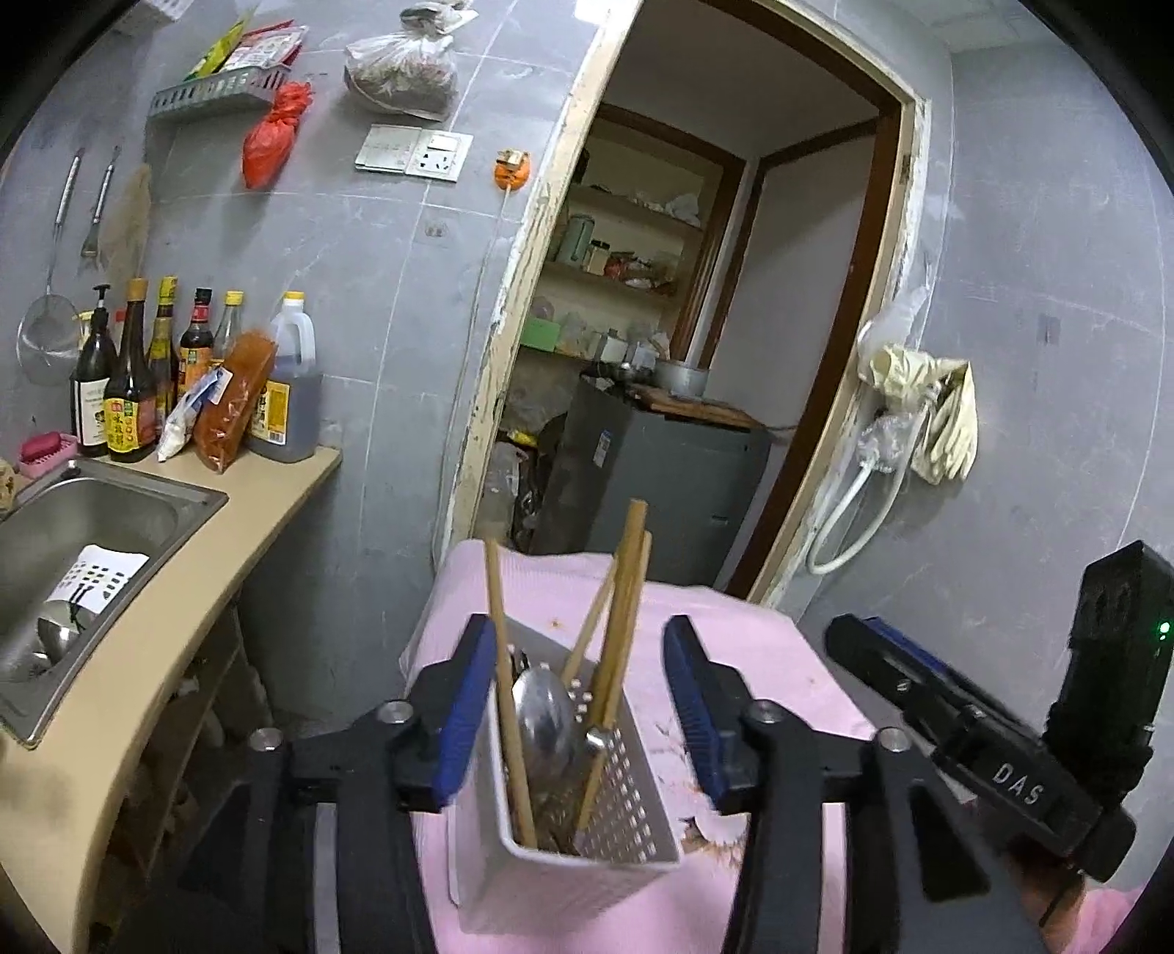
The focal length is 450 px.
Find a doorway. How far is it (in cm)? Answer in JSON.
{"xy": [698, 331], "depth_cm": 185.7}
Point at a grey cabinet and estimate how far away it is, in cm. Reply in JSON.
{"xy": [661, 478], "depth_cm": 121.2}
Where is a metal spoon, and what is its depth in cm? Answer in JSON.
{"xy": [544, 716], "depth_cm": 18.6}
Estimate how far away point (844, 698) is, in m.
0.461
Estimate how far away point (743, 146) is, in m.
1.471
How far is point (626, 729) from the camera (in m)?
0.201
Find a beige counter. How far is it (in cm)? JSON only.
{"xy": [221, 588], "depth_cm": 32.1}
